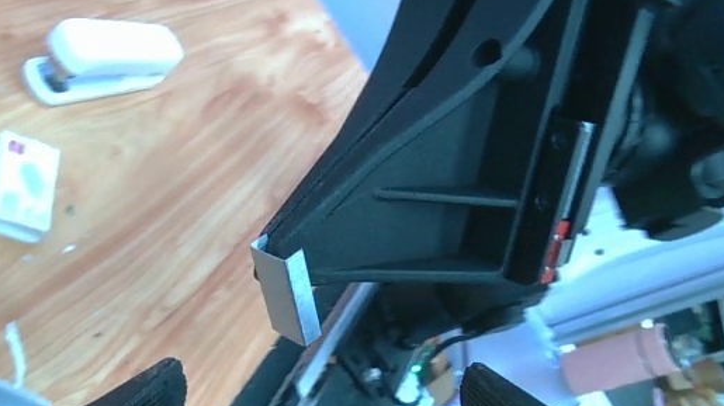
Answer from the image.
The maximum extent of the stapler is roughly 4.1 inches.
The distance of the stapler at column 111, row 56 from the white box at column 20, row 200 is about 4.2 inches.
